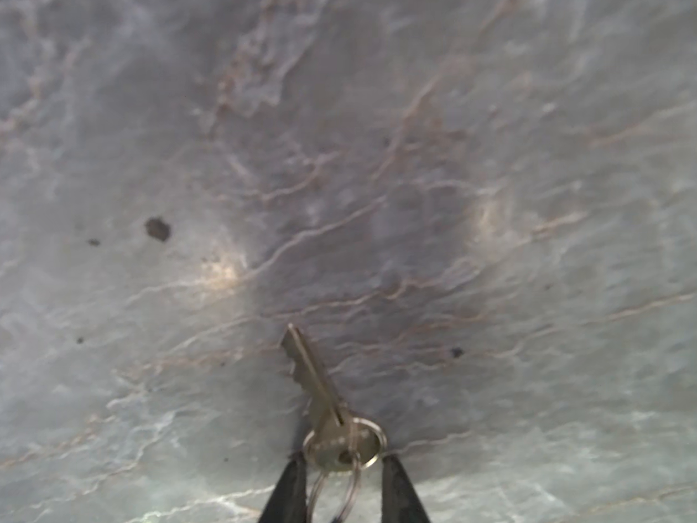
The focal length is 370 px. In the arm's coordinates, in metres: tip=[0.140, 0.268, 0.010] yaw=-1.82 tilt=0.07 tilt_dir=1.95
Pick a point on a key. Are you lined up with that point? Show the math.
Key: at (318, 382)
Spot straight below the gripper: (339, 478)
Offset right in the image ≈ -0.004 m
Offset up in the image ≈ 0.030 m
Image right, in the arm's axes = (cos(yaw), sin(yaw)) = (cos(-1.82), sin(-1.82)) = (-0.247, -0.969)
Image up, in the arm's axes = (-sin(yaw), cos(yaw)) = (0.969, -0.247)
Move = offset right × image right + offset up × image up = -0.004 × (-0.247, -0.969) + 0.030 × (0.969, -0.247) = (0.030, -0.004) m
Goal = tip + move = (0.140, 0.268) + (0.030, -0.004) = (0.170, 0.264) m
Distance to move = √(0.030² + (-0.004)²) = 0.030 m
Lined up (within 0.02 m)? 0.030 ≥ 0.02, so no
